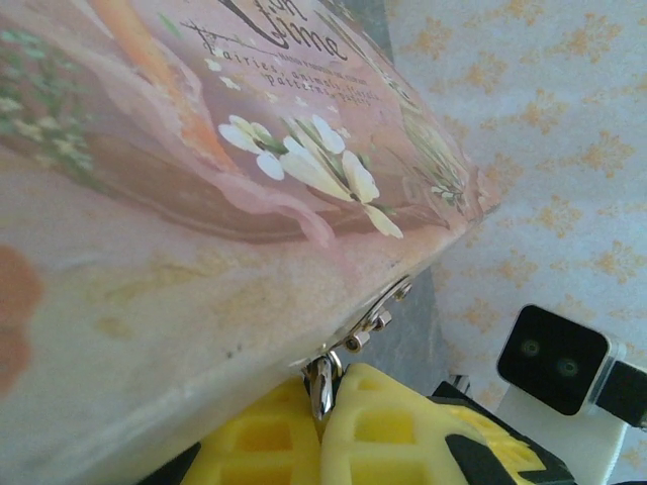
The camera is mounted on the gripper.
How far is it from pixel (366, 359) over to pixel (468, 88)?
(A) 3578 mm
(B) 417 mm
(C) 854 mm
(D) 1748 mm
(B)
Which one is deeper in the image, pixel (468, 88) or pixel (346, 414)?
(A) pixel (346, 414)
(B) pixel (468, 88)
(B)
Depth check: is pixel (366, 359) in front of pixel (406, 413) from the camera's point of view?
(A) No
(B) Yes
(A)
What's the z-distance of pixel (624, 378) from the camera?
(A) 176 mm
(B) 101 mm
(A)
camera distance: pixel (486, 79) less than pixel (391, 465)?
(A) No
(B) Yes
(A)
